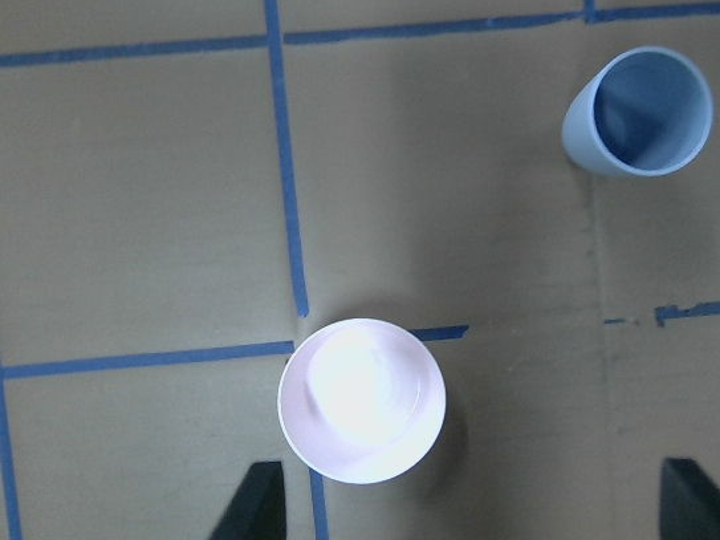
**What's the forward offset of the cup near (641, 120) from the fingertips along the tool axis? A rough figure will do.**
About 30 cm.

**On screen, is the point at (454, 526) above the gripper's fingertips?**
No.

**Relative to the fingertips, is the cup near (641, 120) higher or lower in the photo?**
Higher.

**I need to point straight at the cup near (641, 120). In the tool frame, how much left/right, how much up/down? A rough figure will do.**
Right 14 cm, up 12 cm.

